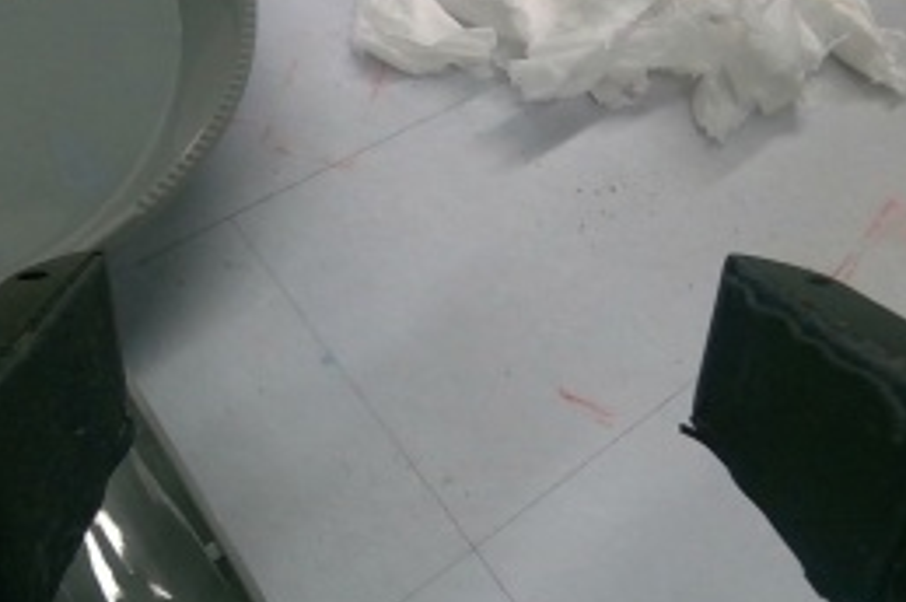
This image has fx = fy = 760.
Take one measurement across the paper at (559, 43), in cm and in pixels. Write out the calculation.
Actual size ≈ 15.3 cm
Endpoints: (358, 43), (900, 43)
Size in the image = 900 - 358 = 542 px
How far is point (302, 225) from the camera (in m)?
0.17
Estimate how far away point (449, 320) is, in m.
0.17
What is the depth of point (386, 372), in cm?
16.1
